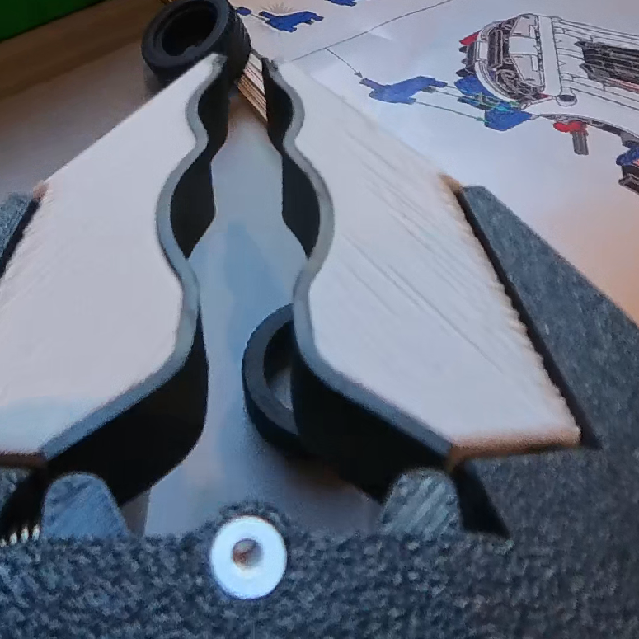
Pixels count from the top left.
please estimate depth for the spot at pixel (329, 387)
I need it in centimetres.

~7.5 centimetres

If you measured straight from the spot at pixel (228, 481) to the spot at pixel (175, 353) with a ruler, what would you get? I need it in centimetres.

~12.6 centimetres

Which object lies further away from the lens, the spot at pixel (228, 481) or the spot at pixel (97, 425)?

The spot at pixel (228, 481)

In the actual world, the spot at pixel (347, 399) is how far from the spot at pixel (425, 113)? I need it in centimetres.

~17.5 centimetres

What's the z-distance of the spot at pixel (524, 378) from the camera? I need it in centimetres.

~7.7 centimetres

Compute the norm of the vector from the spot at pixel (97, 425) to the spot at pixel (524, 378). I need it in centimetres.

~4.4 centimetres

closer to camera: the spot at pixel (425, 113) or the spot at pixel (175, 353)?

The spot at pixel (175, 353)

